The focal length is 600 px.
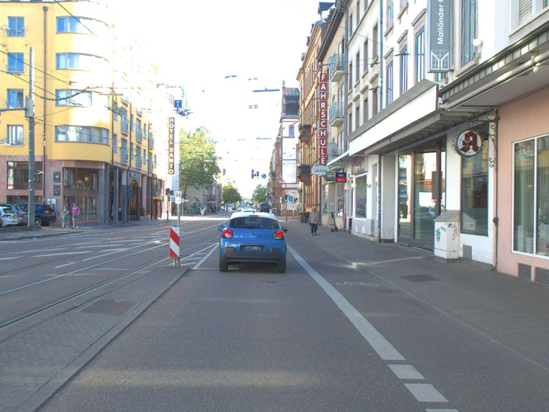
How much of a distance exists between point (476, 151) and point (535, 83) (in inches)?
99.4

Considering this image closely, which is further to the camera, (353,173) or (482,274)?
(353,173)

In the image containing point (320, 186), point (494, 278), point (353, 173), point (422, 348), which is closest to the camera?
point (422, 348)

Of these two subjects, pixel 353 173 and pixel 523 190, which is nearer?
pixel 523 190

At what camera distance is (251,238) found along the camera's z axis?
47.2ft

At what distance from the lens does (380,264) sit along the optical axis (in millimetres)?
16613

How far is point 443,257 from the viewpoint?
16.5 meters

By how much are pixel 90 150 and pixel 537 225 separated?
135 ft

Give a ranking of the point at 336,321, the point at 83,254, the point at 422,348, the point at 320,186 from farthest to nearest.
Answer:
the point at 320,186
the point at 83,254
the point at 336,321
the point at 422,348

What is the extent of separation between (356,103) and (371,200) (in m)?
6.84

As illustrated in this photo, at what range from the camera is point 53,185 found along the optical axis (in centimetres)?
4727

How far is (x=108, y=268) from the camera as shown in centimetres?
1569

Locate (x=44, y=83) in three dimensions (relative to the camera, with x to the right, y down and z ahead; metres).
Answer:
(-18.22, -9.24, 47.22)

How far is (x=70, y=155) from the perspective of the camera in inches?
1848

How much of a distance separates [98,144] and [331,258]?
3252 cm

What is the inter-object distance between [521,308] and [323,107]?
3620cm

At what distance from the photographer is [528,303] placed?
9.32 meters

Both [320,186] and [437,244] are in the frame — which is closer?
[437,244]

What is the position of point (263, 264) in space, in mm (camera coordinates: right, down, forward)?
(-287, 1387, 14961)

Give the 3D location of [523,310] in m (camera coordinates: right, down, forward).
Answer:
(3.66, 1.46, 8.84)

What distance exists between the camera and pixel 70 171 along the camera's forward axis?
5765 centimetres

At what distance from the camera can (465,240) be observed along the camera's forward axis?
623 inches

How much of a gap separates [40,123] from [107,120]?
518 cm
